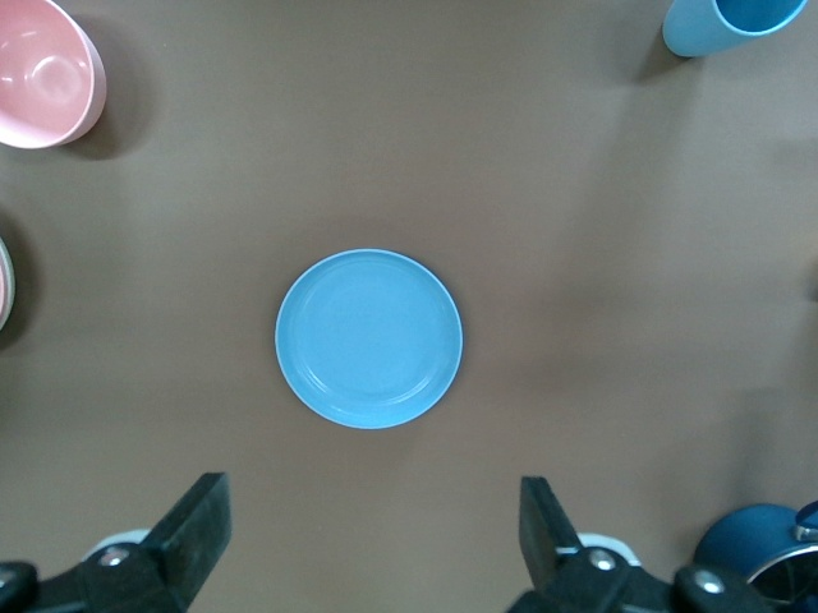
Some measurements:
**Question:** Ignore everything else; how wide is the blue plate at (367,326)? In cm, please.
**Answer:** 19.9cm

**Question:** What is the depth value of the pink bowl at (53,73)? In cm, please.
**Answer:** 48.6cm

